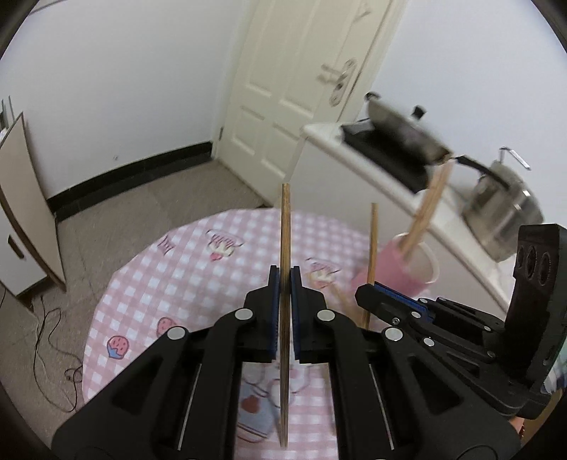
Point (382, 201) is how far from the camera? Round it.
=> 48 cm
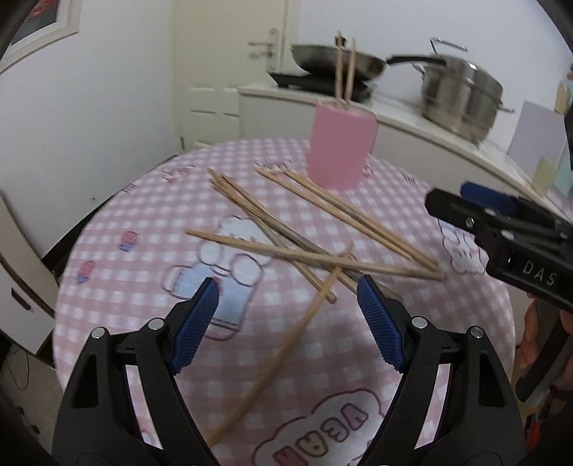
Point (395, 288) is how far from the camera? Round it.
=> 18 cm
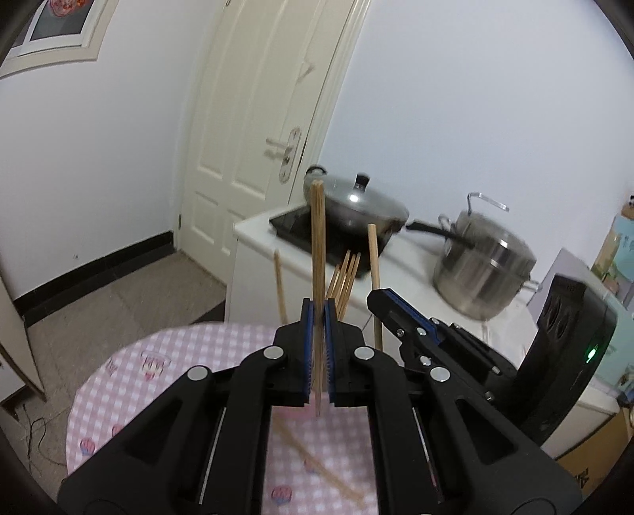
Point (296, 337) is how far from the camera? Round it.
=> 9 cm
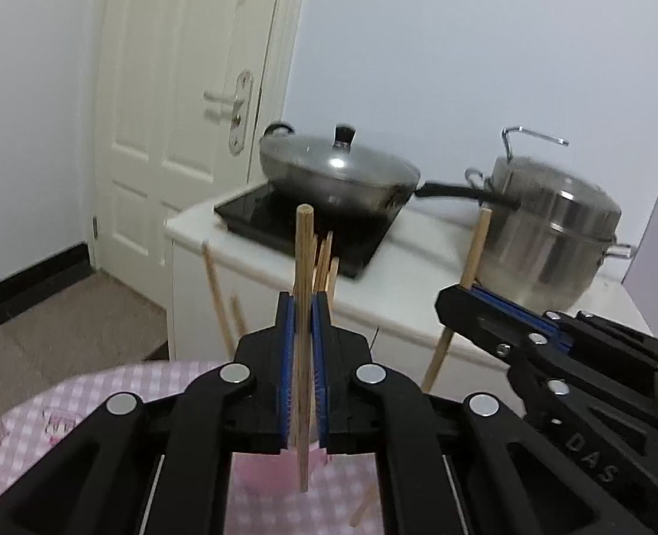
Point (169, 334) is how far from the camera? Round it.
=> 71 cm
